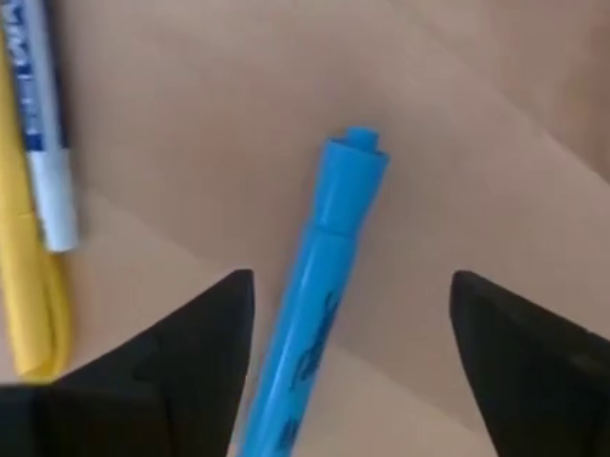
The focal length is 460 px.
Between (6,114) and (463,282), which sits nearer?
(463,282)

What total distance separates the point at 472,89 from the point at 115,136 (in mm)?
102

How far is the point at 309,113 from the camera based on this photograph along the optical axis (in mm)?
131

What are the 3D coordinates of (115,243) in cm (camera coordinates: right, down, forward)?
(-5.8, 0.4, 14.2)

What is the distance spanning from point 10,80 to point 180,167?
0.049 meters

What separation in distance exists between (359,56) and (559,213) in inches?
3.05

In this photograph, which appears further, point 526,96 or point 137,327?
point 137,327

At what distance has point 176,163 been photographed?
0.135 meters

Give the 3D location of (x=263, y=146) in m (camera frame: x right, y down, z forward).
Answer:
(-0.012, -0.024, 0.133)

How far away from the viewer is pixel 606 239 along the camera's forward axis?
0.468ft

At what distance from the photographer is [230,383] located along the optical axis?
3.26 inches

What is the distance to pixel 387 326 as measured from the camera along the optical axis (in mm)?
151

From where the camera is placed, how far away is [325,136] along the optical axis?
13.2 cm

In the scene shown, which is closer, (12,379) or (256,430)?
(256,430)

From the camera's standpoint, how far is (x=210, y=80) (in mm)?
128

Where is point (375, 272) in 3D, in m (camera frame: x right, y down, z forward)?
(0.022, 0.014, 0.145)

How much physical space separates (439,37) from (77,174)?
11.0 centimetres

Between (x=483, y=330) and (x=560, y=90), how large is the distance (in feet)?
0.265

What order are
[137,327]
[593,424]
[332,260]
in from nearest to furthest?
[593,424] → [332,260] → [137,327]

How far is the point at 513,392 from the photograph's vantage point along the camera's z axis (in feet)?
0.261

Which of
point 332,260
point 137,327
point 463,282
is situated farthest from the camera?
point 137,327

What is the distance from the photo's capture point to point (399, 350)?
154 millimetres

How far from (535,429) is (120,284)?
0.120 m
